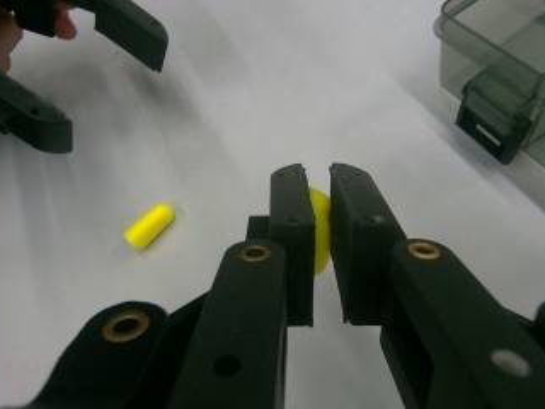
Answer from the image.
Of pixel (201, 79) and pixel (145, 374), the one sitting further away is pixel (201, 79).
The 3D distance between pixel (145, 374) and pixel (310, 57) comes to 189 mm.
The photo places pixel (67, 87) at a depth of 272 mm.
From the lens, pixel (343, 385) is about 132 mm away.
